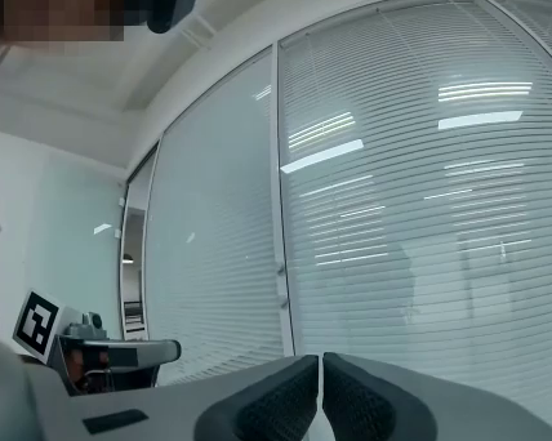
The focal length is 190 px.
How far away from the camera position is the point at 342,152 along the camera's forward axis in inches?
21.94

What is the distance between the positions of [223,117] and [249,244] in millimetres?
753

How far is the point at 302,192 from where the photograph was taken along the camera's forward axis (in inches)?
23.84

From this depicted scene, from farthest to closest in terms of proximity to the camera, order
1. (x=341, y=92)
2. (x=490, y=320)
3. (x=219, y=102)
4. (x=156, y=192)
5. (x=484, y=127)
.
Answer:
1. (x=156, y=192)
2. (x=219, y=102)
3. (x=341, y=92)
4. (x=484, y=127)
5. (x=490, y=320)

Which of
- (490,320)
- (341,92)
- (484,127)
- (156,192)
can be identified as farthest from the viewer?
(156,192)

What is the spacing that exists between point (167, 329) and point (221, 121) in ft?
3.787

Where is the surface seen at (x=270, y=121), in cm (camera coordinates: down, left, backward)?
(-40.2, 3.5, -79.1)

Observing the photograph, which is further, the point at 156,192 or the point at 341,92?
the point at 156,192

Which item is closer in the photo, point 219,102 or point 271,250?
point 271,250

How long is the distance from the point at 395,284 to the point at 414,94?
0.572 m

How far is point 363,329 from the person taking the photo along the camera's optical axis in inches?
15.67

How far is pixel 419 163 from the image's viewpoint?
0.416 meters

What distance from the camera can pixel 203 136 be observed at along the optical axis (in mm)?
1133

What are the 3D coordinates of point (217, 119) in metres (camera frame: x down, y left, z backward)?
(-0.567, 0.340, -1.088)

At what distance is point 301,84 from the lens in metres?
0.754

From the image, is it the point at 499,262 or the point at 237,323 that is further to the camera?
the point at 237,323

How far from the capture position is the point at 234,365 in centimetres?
61.9

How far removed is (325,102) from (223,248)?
654mm

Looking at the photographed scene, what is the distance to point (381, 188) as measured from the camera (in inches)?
18.17

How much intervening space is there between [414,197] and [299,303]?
42.4 centimetres

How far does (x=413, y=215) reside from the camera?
396 mm

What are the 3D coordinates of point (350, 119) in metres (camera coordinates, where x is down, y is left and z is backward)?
(-0.331, -0.219, -0.573)

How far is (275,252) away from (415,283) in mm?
412
